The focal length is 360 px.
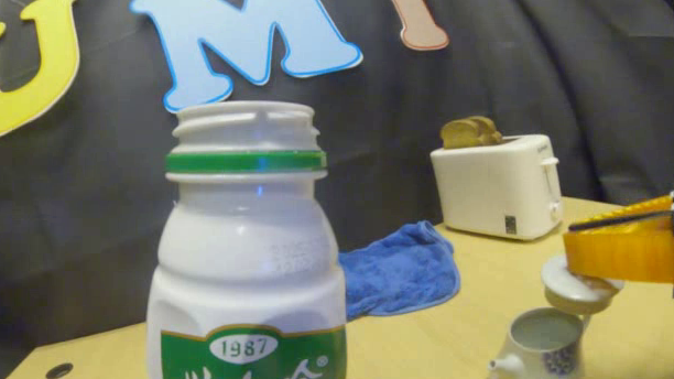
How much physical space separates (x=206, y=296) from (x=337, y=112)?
618mm

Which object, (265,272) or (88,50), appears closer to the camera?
(265,272)

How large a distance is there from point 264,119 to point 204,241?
0.034m

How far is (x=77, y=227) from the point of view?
1.573ft

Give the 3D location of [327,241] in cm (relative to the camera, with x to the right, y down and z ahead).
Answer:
(-0.2, 1.5, 8.6)

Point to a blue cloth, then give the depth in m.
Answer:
(401, 269), 0.503 m

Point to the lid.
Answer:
(578,285)

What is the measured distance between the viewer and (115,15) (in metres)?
0.496

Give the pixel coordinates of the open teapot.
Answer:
[536,359]

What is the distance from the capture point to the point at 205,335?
6.4cm

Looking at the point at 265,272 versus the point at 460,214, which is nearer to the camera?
the point at 265,272

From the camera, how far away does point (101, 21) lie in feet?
1.596

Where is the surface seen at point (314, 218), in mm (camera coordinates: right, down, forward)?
(-5, 8, 85)

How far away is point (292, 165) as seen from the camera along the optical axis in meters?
0.078

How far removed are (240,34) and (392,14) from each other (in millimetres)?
344

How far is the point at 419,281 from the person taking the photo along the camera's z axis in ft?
1.557

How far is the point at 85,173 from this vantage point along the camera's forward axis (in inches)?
19.08

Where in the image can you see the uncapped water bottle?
(248,315)

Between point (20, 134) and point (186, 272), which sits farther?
point (20, 134)

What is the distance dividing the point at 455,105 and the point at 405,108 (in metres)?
0.138

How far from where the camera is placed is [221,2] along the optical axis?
1.852 feet

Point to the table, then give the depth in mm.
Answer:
(428, 359), 315 mm
